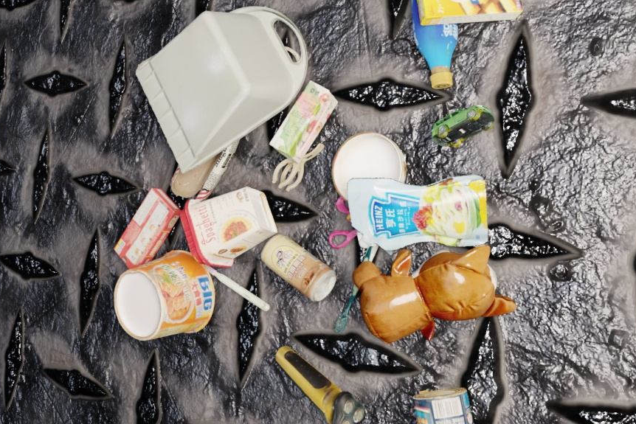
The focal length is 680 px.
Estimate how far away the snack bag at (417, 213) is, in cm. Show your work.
Edge pixels: (350, 215), (487, 212)
Physical size ~ 19.2 cm
Size in the image = sqrt((487 - 350)**2 + (215 - 212)**2) = 137 px
Depth = focal length * physical size / size in the image = 680 * 19.2 / 137 = 95.3 cm
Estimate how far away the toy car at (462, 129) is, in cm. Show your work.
Edge pixels: (433, 141), (489, 110)
Physical size ~ 9.0 cm
Size in the image = sqrt((489 - 433)**2 + (141 - 110)**2) = 64 px
Depth = focal length * physical size / size in the image = 680 * 9.0 / 64 = 95.6 cm
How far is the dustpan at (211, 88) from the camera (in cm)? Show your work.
Edge pixels: (157, 120), (296, 26)
Physical size ~ 28.6 cm
Size in the image = sqrt((296 - 157)**2 + (120 - 26)**2) = 168 px
Depth = focal length * physical size / size in the image = 680 * 28.6 / 168 = 115.8 cm
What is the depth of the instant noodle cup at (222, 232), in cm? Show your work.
Edge pixels: (187, 240), (272, 215)
Physical size ~ 14.8 cm
Size in the image = sqrt((272 - 187)**2 + (240 - 215)**2) = 89 px
Depth = focal length * physical size / size in the image = 680 * 14.8 / 89 = 113.1 cm
